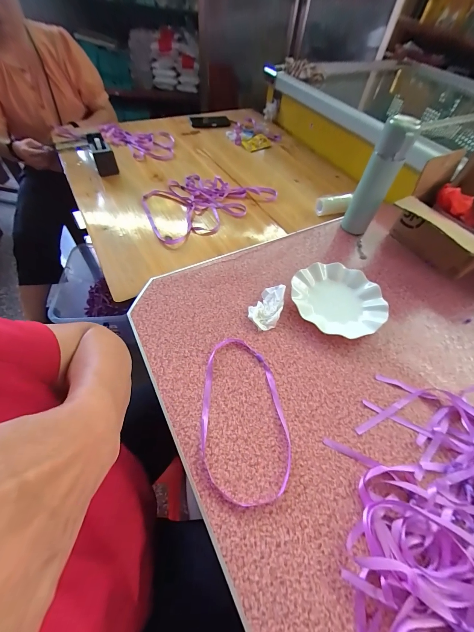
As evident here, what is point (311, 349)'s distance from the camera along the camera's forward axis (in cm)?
47.1

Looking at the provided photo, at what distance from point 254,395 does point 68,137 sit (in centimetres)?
110.4

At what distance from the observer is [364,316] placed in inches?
19.66

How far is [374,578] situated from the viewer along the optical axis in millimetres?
296

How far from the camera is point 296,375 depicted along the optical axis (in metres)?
0.440

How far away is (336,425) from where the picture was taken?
0.397m

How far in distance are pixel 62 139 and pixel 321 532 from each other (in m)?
1.293

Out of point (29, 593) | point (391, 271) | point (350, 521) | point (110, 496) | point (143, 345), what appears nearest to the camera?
point (29, 593)

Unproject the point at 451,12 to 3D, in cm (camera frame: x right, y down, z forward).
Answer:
(101.7, -143.5, 121.8)

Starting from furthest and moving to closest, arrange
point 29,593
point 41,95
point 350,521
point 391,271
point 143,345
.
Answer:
point 41,95 > point 391,271 > point 143,345 > point 350,521 > point 29,593

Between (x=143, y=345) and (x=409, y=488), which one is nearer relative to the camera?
(x=409, y=488)

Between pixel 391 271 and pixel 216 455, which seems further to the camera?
pixel 391 271

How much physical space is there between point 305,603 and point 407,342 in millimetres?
419

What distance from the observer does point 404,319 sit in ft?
1.711

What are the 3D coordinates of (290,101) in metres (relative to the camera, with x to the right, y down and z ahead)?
(0.203, -0.808, 0.967)

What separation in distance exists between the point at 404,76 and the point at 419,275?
1505 mm

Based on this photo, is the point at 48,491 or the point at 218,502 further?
the point at 218,502

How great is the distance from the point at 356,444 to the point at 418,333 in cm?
26.7

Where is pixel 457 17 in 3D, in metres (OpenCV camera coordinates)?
(1.050, -1.422, 1.228)

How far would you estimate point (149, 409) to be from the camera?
23.06 inches

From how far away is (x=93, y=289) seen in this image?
4.258 feet

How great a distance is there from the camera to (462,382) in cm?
44.9

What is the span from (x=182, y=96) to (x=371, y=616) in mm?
2614
